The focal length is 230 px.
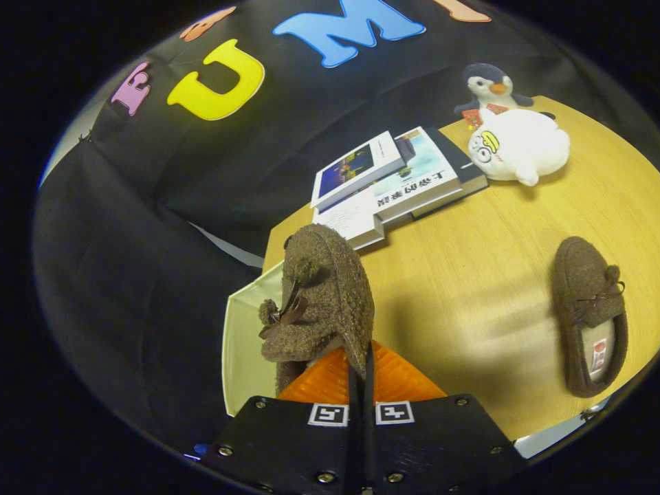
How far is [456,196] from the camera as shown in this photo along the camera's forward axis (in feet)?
1.135

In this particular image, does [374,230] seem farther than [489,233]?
Yes

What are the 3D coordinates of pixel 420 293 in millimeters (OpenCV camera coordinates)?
(142, 84, 330)

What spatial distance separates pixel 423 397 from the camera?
0.229 feet

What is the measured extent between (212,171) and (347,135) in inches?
20.58

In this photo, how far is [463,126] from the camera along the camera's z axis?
46.0 cm

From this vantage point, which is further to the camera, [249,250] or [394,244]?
[249,250]

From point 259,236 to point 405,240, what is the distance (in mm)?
805

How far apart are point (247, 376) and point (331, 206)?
16.73 inches

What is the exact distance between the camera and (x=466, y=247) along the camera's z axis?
0.311 metres

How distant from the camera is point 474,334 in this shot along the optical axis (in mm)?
239

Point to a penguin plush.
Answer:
(489, 85)

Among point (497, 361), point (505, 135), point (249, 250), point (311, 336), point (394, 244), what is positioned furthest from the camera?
point (249, 250)

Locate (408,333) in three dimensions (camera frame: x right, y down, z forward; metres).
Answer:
(0.117, 0.153, 0.309)

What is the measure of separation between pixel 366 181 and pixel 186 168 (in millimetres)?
739

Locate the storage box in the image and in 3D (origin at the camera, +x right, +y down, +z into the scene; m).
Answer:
[245, 343], at (-0.150, 0.183, 0.334)

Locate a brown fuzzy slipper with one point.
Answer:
(322, 302)

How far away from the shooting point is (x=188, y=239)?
0.929 metres

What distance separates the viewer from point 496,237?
0.915 ft

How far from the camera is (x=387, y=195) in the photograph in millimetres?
392

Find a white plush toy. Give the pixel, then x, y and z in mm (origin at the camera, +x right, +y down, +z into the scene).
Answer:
(520, 146), at (284, -190, 219)
